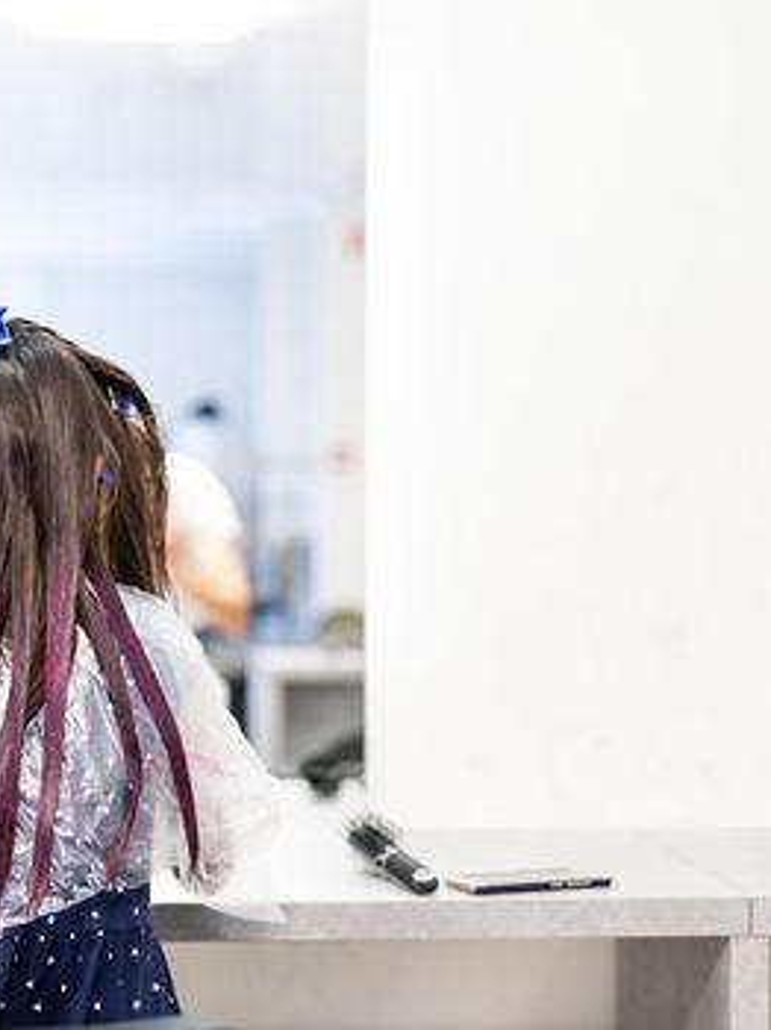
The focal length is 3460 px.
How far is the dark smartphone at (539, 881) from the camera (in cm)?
319.3
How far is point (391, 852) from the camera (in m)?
3.276
